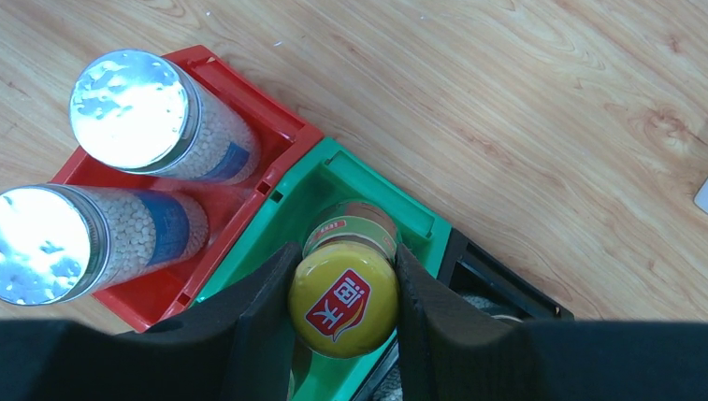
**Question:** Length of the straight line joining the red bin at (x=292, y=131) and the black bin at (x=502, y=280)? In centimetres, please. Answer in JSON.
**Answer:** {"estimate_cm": 19.7}

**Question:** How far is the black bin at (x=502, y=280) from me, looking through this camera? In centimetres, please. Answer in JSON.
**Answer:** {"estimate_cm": 30.6}

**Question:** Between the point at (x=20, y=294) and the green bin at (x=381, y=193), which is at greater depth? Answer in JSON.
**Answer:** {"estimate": "green bin at (x=381, y=193)"}

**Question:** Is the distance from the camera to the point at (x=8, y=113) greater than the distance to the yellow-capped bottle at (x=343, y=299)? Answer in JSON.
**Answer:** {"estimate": true}

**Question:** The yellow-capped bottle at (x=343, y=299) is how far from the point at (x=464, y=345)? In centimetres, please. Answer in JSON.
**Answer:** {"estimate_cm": 7.3}

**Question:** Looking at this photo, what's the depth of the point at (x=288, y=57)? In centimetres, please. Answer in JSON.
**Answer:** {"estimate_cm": 34.1}

